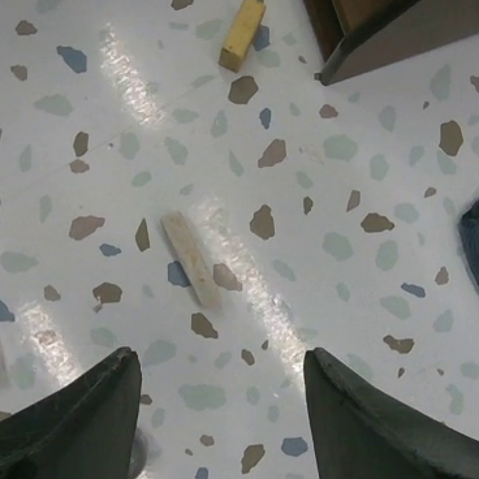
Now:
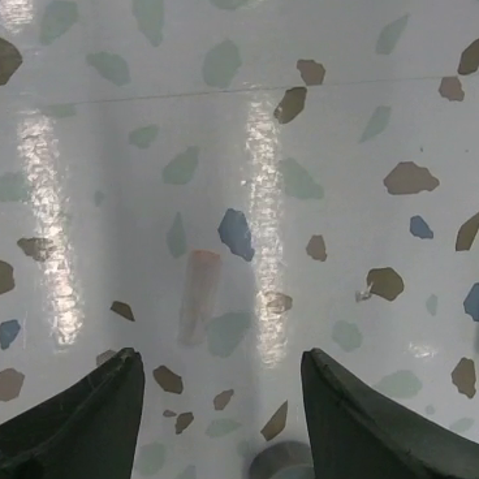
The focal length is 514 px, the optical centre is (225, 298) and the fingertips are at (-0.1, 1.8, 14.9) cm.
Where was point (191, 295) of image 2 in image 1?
out of view
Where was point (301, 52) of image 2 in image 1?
out of view
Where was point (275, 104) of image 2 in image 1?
out of view
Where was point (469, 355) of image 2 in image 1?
[195, 311]
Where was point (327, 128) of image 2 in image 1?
[17, 224]
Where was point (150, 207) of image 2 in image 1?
out of view
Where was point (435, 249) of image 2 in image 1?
[127, 257]
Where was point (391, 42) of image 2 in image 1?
[27, 162]
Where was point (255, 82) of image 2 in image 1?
out of view
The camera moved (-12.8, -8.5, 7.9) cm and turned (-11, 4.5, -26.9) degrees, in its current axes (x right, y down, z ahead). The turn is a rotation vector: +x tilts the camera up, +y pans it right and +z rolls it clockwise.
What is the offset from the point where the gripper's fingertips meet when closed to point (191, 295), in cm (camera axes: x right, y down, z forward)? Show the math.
Match in image 1: out of view, so can't triangulate
Estimated depth ≈ 18.8 cm
Right of the camera = (x − centre x) × depth / focal length = (191 − 225) × 18.8 / 514 = -1.2 cm
Down from the camera = (y − centre y) × depth / focal length = (295 − 298) × 18.8 / 514 = -0.1 cm
From the fingertips = (right, down, depth) − fingertips = (-1.2, -0.1, 18.8) − (-0.1, 1.8, 14.9) = (-1.1, -1.9, 3.9) cm
Would closing now pinch that exact spot? no
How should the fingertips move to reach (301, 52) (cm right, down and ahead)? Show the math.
Match in image 1: out of view, so can't triangulate
Estimated depth ≈ 17.0 cm
Right of the camera = (x − centre x) × depth / focal length = (301 − 225) × 17.0 / 514 = 2.5 cm
Down from the camera = (y − centre y) × depth / focal length = (52 − 298) × 17.0 / 514 = -8.1 cm
From the fingertips = (right, down, depth) − fingertips = (2.5, -8.1, 17.0) − (-0.1, 1.8, 14.9) = (2.6, -9.9, 2.1) cm
Would closing now pinch that exact spot? no
